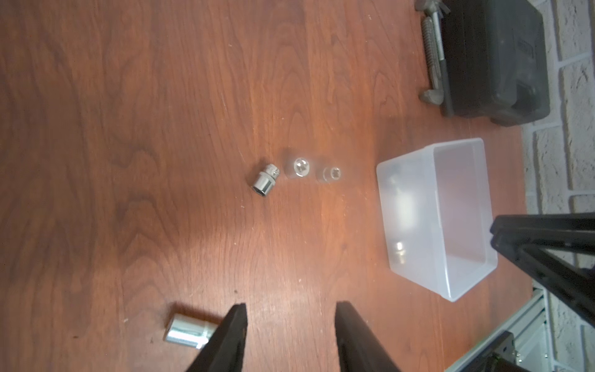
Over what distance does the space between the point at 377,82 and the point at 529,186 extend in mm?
545

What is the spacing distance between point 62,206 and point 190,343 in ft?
0.39

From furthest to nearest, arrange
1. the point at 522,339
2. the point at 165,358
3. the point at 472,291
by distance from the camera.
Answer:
the point at 522,339
the point at 472,291
the point at 165,358

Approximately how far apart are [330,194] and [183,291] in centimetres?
15.9

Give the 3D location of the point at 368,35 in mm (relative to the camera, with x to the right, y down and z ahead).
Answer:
(98, -188, 269)

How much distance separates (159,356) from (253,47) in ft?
0.82

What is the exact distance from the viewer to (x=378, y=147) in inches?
10.55

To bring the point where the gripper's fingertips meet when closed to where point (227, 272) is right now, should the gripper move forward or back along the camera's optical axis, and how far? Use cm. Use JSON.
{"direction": "forward", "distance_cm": 8.1}

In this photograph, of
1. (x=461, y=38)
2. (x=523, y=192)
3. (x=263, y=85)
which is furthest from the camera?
(x=523, y=192)

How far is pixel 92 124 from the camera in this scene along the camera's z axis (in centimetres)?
14.1

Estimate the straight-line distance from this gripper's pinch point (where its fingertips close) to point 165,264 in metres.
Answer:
0.11

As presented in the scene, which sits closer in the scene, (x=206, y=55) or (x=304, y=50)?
(x=206, y=55)

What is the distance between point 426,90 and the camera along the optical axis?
1.002 ft

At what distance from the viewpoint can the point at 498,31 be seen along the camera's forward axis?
11.42 inches

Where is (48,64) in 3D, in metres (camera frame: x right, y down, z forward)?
(-0.155, -0.075, 0.132)

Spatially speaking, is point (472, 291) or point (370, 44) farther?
point (472, 291)

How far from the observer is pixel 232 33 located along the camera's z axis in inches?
7.36

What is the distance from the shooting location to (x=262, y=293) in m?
0.19

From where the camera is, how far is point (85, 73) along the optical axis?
0.14 metres

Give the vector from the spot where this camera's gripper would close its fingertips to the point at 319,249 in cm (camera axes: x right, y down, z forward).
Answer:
(2.7, 0.7, 12.5)

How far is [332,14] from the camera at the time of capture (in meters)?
0.24

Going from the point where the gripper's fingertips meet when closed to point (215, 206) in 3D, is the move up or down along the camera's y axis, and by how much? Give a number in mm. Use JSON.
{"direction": "up", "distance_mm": 38}

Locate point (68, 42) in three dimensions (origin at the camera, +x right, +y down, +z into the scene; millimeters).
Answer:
(-148, -92, 136)

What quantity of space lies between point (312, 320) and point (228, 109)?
20.8 centimetres

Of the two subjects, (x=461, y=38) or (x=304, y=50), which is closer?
(x=304, y=50)

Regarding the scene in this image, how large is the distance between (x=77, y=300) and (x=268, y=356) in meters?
0.15

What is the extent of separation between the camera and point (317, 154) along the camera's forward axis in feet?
0.73
